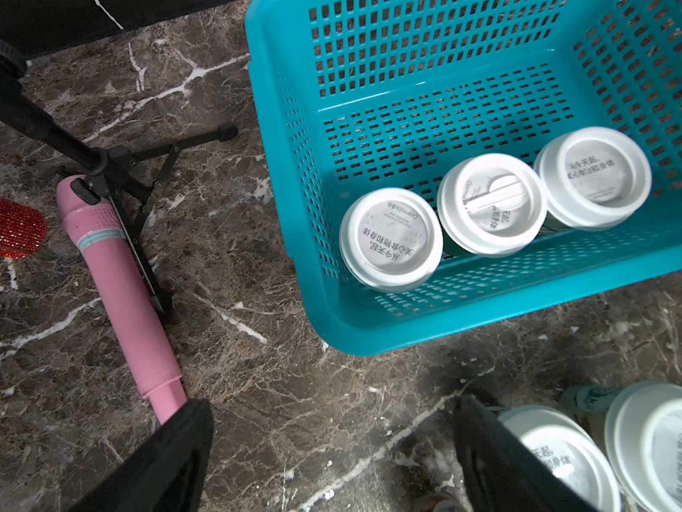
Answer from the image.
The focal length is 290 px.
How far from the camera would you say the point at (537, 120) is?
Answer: Close to 30.3 cm.
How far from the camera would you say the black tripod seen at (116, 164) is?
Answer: Close to 22.2 cm.
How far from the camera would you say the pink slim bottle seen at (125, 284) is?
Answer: Close to 24.4 cm.
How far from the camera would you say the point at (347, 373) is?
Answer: Close to 25.7 cm.
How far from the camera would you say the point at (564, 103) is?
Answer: Close to 30.8 cm.
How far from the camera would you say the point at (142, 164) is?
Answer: Close to 30.1 cm.
